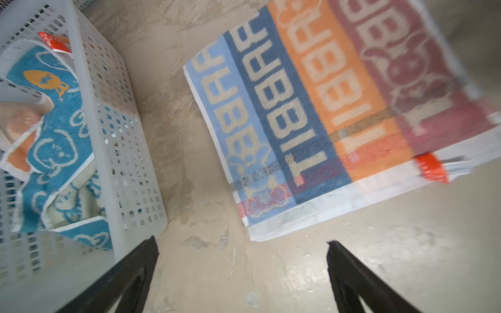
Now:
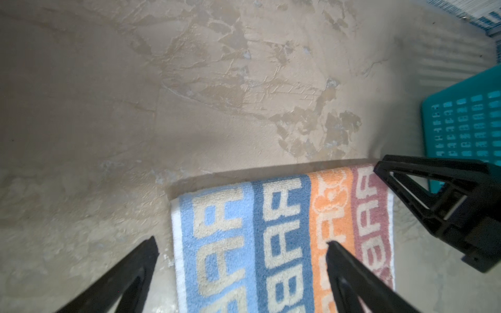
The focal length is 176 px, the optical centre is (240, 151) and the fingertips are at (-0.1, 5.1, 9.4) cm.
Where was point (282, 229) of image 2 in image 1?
[257, 52]
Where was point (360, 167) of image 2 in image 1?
out of view
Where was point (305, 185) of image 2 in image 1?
[262, 10]
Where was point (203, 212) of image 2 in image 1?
[197, 59]
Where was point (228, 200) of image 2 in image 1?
[208, 46]
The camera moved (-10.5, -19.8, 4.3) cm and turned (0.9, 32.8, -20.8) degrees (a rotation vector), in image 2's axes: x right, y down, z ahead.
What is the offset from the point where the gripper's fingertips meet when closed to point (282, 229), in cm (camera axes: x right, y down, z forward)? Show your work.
Match in image 1: (257, 52)
Lens distortion: small
With the camera's turn undone = (257, 52) rotated by (-0.9, -32.8, 20.8) degrees = (190, 45)
Disparity in y = 45 − 229 = -184 px
Pixels from centre = 45 − 151 = -106 px
Depth = (focal length × move down − pixels from centre × move ahead) / disparity = (176 × (-19.8) − (-106) × 4.3) / (-184) = (-3484.8 − (-455.8)) / (-184) = -3029 / (-184) = 16.5 cm
Right of the camera ≈ 3.9 cm
Down from the camera ≈ 6.9 cm
Offset = (right, down, depth) − fingertips = (3.9, 6.9, 16.5) − (-0.1, 5.1, 9.4) = (4.0, 1.8, 7.1) cm
Between the fingers? no
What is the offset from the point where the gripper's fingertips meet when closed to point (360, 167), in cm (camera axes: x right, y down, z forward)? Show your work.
Match in image 1: out of view, so can't triangulate
Depth by eye ≈ 21.2 cm
Right of the camera = (x − centre x) × depth / focal length = (360 − 240) × 21.2 / 176 = 14.5 cm
Down from the camera = (y − centre y) × depth / focal length = (167 − 151) × 21.2 / 176 = 1.9 cm
Offset = (right, down, depth) − fingertips = (14.5, 1.9, 21.2) − (-0.1, 5.1, 9.4) = (14.6, -3.2, 11.8) cm
Between the fingers? no
